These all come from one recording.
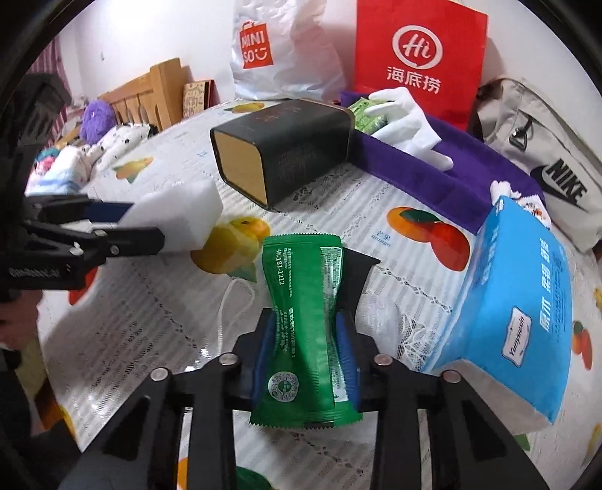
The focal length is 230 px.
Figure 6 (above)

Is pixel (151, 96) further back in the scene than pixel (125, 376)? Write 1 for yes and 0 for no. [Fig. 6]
1
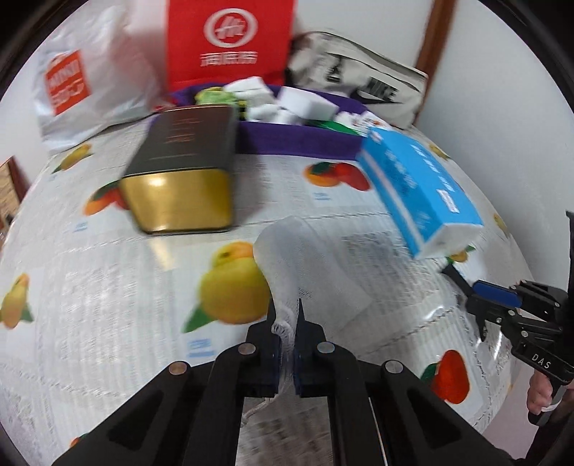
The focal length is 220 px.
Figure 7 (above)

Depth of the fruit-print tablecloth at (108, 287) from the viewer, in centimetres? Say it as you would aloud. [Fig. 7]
twelve centimetres
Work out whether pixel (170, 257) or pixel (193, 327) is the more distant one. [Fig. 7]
pixel (170, 257)
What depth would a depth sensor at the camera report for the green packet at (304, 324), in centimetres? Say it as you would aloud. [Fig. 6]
twelve centimetres
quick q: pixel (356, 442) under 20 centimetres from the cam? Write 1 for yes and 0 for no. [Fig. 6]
1
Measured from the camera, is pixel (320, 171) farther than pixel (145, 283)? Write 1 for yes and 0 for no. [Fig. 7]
1
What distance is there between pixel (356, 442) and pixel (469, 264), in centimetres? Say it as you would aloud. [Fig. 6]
sixteen centimetres
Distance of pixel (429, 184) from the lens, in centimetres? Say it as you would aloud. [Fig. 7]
seventeen centimetres
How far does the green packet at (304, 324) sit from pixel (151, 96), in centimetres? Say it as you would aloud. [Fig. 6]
one hundred fifteen centimetres
